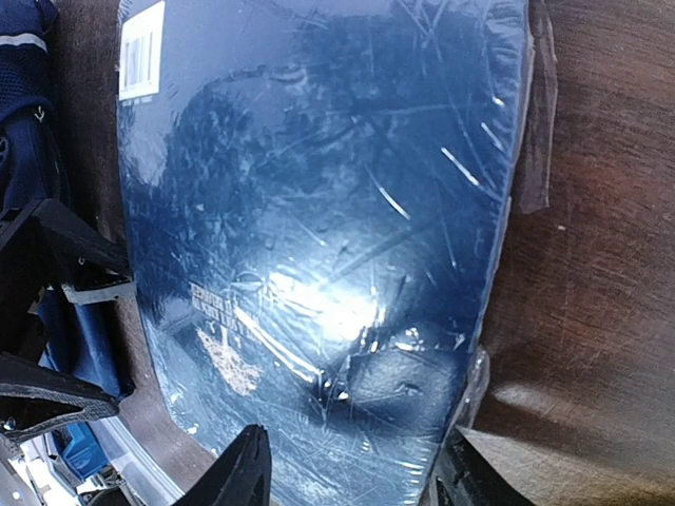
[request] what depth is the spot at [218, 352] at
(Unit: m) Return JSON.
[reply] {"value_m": 0.115}
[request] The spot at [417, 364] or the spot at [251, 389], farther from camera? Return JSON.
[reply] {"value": "spot at [251, 389]"}
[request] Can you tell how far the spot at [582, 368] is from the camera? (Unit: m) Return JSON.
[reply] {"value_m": 0.073}
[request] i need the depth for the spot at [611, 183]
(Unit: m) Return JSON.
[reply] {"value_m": 0.061}
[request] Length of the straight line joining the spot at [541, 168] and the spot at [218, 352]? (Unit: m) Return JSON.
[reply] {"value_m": 0.111}
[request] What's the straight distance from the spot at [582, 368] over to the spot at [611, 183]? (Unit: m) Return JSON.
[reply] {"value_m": 0.046}
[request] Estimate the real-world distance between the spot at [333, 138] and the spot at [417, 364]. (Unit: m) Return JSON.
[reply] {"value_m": 0.053}
